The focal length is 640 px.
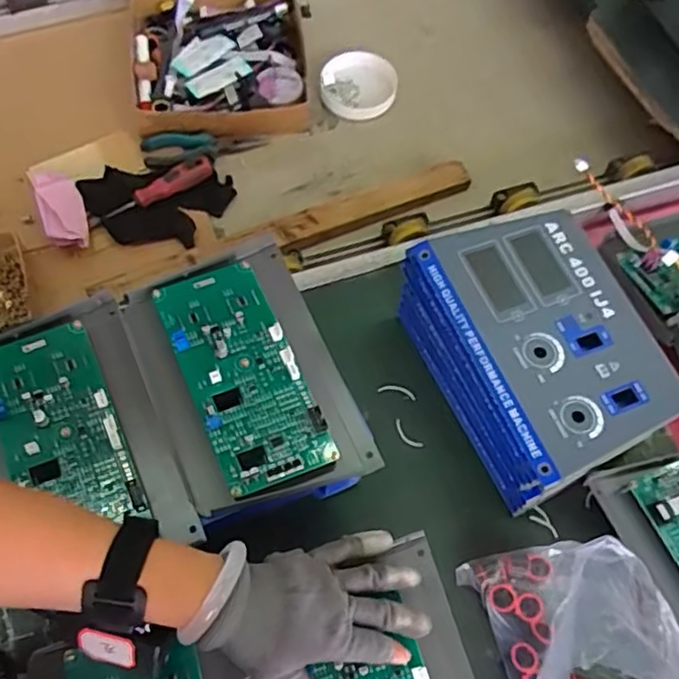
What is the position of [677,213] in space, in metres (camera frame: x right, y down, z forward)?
(0.382, -0.129, 0.794)

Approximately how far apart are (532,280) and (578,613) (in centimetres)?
27.4

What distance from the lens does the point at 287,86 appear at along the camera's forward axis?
2.974ft

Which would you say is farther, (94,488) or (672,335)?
(672,335)

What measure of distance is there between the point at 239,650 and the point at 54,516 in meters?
0.13

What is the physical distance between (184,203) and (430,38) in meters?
0.44

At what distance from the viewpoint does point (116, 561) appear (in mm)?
342

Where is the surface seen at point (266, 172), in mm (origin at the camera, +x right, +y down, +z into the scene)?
(-99, -199, 870)

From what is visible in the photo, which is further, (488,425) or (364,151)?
(364,151)

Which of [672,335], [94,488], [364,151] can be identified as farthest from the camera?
[364,151]

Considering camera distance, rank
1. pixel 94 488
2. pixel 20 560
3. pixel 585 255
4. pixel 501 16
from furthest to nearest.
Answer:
pixel 501 16, pixel 585 255, pixel 94 488, pixel 20 560

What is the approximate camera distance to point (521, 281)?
1.831 feet

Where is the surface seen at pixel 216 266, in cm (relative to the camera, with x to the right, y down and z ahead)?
(-11.0, -5.5, 57.2)

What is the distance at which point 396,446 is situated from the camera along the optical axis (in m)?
0.59

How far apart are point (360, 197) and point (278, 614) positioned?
1.900ft

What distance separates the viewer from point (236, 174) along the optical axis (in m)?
0.86

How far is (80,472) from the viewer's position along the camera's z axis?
0.45 metres

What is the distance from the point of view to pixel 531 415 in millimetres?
496

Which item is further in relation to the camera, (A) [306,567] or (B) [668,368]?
(B) [668,368]

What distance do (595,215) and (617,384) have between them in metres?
0.32

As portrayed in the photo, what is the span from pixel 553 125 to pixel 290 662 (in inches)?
32.26

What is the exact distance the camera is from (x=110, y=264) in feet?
2.51

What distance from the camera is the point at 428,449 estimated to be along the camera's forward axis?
0.60 metres
